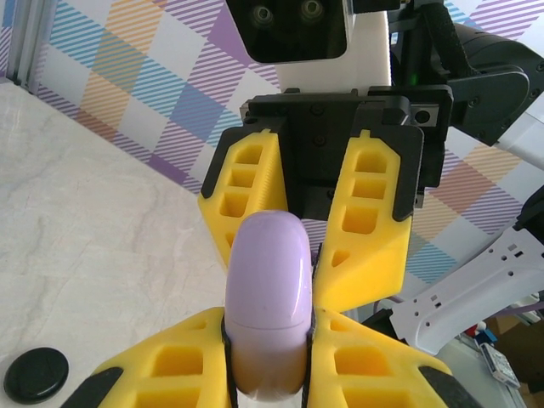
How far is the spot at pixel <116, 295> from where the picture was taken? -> 42.2 centimeters
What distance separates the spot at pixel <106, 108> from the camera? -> 69.4 centimeters
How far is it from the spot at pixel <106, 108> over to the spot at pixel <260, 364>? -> 74.6 centimeters
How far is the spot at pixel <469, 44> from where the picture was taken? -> 20.2 centimeters
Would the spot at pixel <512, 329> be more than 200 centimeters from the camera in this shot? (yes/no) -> yes
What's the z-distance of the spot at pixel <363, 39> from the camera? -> 13.9 centimeters
